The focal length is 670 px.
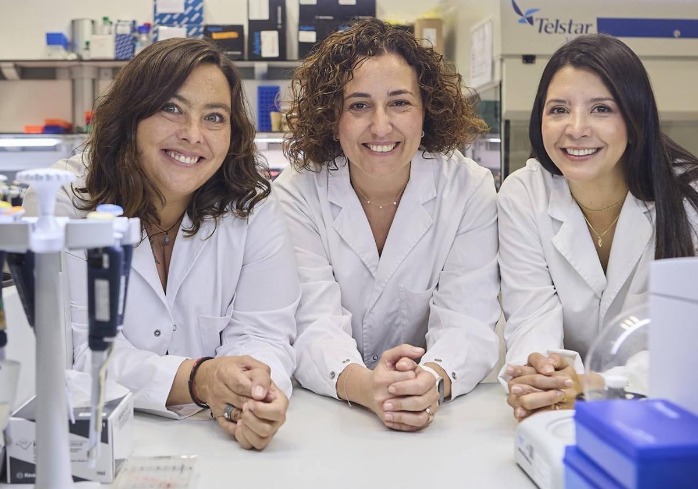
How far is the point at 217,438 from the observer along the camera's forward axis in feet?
3.91

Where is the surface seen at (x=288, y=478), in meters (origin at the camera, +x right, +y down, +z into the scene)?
(-0.09, 0.35, 1.02)

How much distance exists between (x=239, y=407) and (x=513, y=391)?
1.70 feet

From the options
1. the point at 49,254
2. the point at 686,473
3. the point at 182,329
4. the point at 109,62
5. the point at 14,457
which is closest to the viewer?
the point at 686,473

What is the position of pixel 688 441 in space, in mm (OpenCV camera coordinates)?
(324, 188, 641)

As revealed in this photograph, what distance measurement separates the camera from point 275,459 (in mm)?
1091

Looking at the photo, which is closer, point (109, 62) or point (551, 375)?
point (551, 375)

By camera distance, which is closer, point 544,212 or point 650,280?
point 650,280

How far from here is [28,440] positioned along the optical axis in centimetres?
96

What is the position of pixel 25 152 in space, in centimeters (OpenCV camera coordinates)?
(-191, -54, 396)

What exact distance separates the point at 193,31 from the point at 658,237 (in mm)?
3279

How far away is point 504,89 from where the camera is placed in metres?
3.10

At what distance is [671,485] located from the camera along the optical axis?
638 millimetres

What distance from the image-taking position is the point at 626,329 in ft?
2.95

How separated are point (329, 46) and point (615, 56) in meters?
0.72

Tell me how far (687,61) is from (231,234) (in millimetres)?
2644

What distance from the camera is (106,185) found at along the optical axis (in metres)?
1.49

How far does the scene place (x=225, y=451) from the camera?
113cm

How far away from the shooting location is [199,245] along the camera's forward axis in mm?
1530

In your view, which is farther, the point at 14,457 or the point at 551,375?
the point at 551,375

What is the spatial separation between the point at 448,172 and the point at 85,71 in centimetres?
309

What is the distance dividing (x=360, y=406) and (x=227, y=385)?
31 centimetres

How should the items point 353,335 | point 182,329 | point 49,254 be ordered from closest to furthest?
1. point 49,254
2. point 182,329
3. point 353,335
